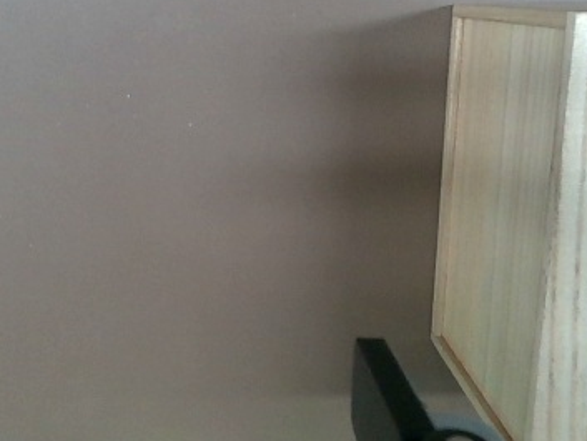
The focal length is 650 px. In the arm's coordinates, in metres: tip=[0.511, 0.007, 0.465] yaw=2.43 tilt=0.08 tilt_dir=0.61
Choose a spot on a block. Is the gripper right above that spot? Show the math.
Block: pixel (582, 307)
Going straight down, the gripper lands at: (204, 114)
Gap right in the image: about 0.263 m
Gap up in the image: about -0.110 m
Image right, in the arm's axes = (cos(yaw), sin(yaw)) = (cos(2.43), sin(2.43)) = (-0.757, 0.653)
Image up, in the arm's axes = (-sin(yaw), cos(yaw)) = (-0.653, -0.757)
Move = gap right * image right + gap up * image up = 0.263 * (-0.757, 0.653) + (-0.110) * (-0.653, -0.757) = (-0.127, 0.255) m
Target = tip + move = (0.511, 0.007) + (-0.127, 0.255) = (0.384, 0.262) m
Distance to move = sqrt((-0.127)^2 + 0.255^2) = 0.285 m
Lined up (within 0.02 m)? 0.285 >= 0.02, so no
